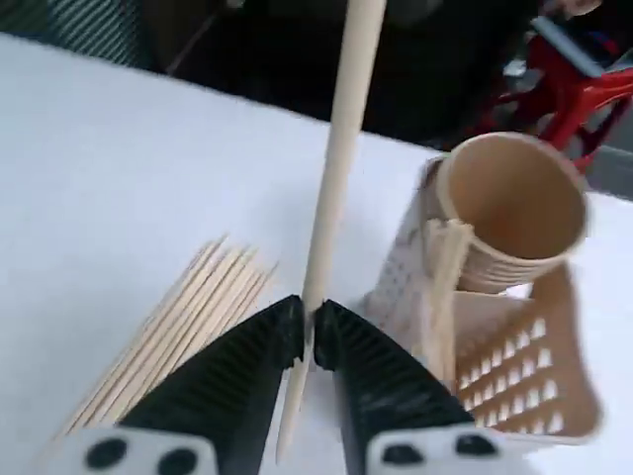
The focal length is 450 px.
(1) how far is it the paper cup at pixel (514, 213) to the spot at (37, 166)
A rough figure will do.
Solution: About 41 centimetres, straight-line.
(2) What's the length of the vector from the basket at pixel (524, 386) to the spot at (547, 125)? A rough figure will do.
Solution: Best guess: 120 centimetres.
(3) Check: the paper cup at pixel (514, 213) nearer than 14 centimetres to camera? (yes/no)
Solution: No.
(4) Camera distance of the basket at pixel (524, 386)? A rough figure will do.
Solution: It's roughly 25 centimetres from the lens.
